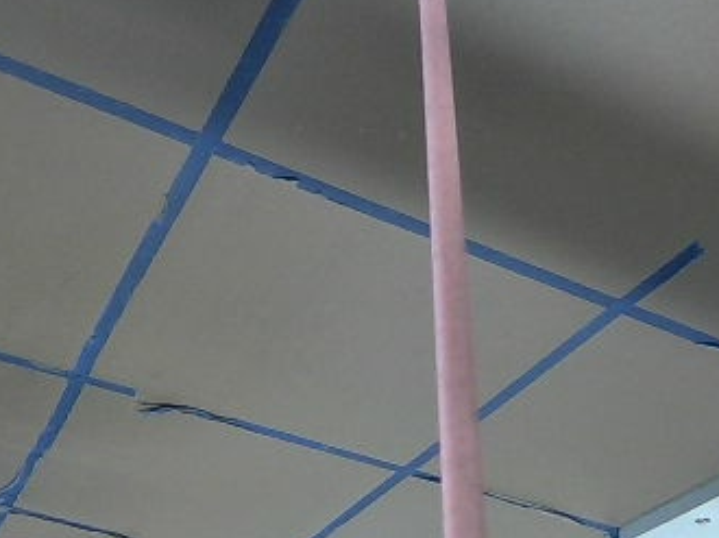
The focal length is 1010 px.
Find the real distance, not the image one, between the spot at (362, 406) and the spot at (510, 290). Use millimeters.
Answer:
155 mm.
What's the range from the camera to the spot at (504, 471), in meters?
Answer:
0.711 m.
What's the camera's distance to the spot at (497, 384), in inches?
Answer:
24.2 in.
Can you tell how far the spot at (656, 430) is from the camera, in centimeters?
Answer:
64.8 cm.
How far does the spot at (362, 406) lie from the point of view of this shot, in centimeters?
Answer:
64.7 cm.
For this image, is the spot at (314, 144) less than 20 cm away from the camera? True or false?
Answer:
False.
